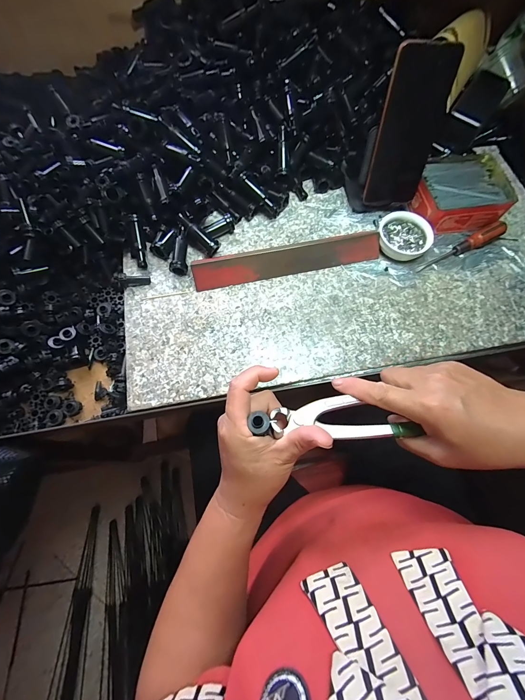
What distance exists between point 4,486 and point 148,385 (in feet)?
0.57

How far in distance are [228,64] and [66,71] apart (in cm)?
30.7

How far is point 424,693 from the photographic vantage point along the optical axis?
16.0cm

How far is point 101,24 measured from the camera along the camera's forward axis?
480 millimetres

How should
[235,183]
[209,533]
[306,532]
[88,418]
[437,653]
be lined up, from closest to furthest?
1. [437,653]
2. [209,533]
3. [306,532]
4. [88,418]
5. [235,183]

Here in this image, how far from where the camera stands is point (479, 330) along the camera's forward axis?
1.292ft

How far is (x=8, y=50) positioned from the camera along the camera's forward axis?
48.2 cm

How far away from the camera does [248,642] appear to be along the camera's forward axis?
227mm

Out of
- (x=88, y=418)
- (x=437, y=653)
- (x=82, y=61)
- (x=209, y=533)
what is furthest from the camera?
(x=82, y=61)

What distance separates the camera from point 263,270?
401 mm

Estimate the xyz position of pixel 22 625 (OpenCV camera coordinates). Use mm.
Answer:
(-754, 866, 932)

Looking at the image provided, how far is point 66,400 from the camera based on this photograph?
36.5 centimetres

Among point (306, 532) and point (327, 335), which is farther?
point (327, 335)

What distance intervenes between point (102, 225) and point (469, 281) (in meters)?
0.52

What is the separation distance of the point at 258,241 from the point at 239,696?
17.87 inches

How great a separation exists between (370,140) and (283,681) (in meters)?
0.54

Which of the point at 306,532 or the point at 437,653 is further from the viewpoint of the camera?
the point at 306,532

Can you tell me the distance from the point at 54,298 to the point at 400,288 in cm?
46.7

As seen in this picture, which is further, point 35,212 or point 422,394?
point 35,212

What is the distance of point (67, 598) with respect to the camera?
0.95 meters

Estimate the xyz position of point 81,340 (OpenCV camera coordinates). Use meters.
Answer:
(-0.234, -0.012, 0.380)

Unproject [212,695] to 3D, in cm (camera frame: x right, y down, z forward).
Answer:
(-3.6, 24.5, 21.2)

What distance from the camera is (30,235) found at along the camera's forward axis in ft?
1.19
